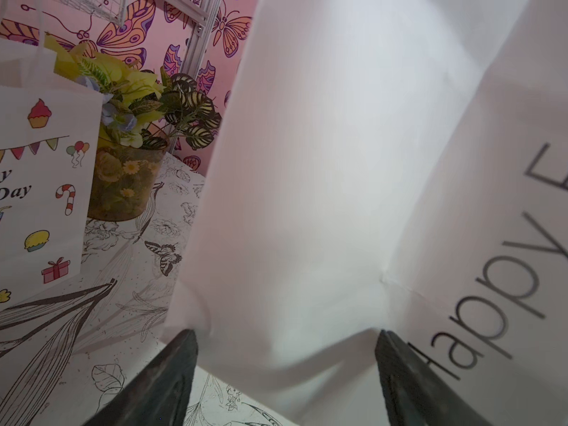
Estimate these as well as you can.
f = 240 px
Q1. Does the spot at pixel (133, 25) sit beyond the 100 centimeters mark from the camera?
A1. No

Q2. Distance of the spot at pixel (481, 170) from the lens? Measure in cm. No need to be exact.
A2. 7 centimeters

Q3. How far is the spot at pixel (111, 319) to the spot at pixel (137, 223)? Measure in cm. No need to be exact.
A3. 21 centimeters

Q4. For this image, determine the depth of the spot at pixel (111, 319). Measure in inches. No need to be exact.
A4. 14 inches

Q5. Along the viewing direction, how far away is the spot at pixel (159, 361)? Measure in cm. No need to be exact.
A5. 7 centimeters

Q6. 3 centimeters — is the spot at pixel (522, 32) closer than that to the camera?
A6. No

